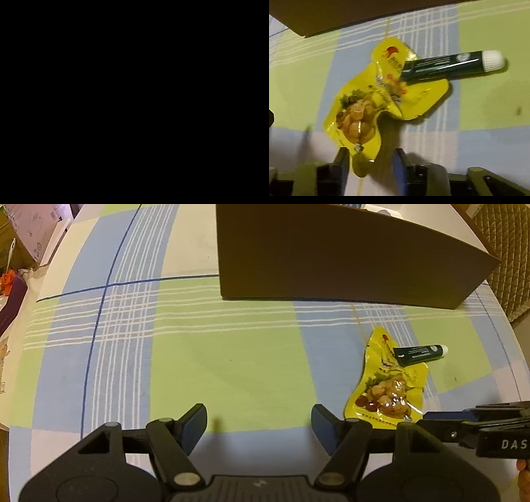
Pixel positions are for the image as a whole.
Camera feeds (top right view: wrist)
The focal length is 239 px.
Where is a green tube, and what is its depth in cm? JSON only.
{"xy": [450, 64], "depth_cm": 16.5}
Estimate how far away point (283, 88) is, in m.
0.310
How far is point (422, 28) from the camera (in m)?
0.212
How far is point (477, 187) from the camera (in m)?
0.074
